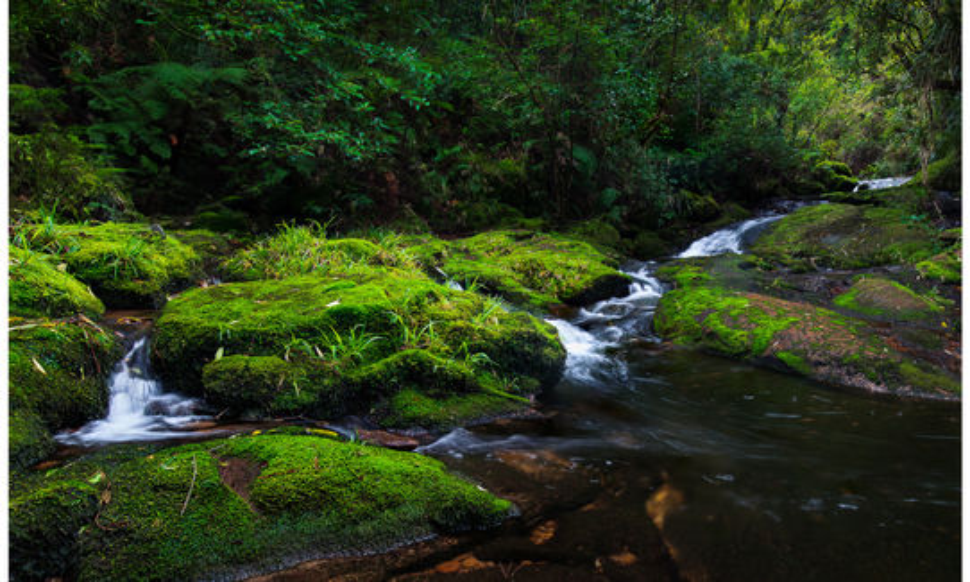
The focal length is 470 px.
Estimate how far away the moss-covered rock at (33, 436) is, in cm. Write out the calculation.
Edge pixels: (20, 409), (20, 470)
Real size ≈ 30.6 cm
Size in the image = 470 - 409 = 61 px
Depth = focal length × real size / size in the image = 470 × 30.6 / 61 = 235.8 cm
